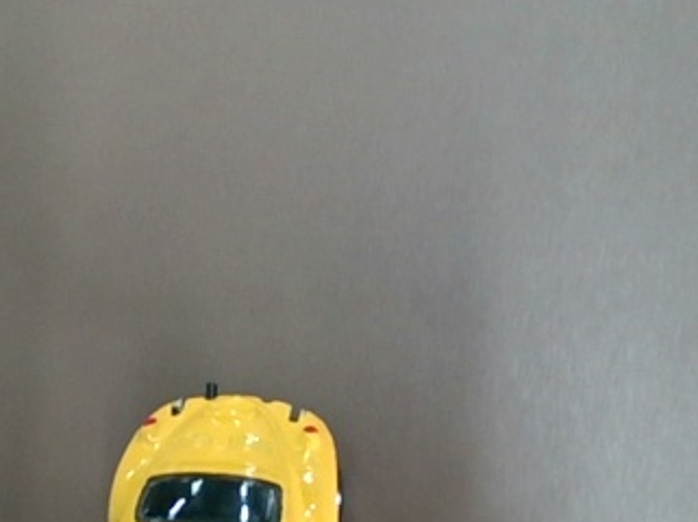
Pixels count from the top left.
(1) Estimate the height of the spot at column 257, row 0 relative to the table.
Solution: 0.0 in
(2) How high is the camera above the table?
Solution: 7.0 in
